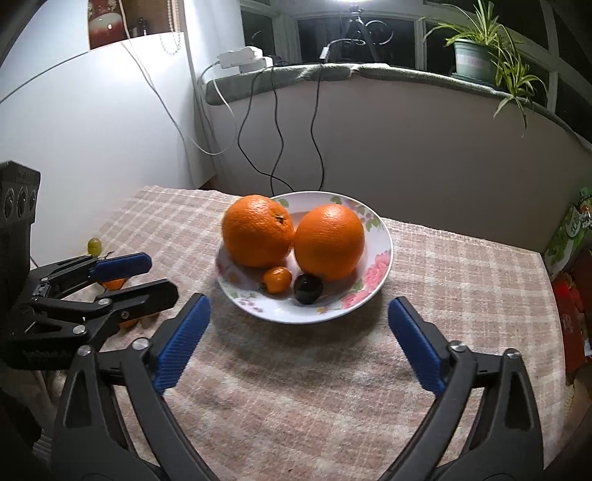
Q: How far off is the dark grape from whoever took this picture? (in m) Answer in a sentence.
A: From the lens, the dark grape is about 0.188 metres away.
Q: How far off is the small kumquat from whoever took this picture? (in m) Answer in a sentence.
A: From the lens, the small kumquat is about 0.204 metres away.
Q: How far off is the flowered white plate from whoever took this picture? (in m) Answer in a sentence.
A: From the lens, the flowered white plate is about 0.178 metres away.
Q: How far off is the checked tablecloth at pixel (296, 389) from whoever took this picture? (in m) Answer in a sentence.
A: From the lens, the checked tablecloth is about 0.149 metres away.
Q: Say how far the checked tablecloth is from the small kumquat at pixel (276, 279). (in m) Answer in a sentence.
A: The actual distance between the checked tablecloth and the small kumquat is close to 0.099 metres.
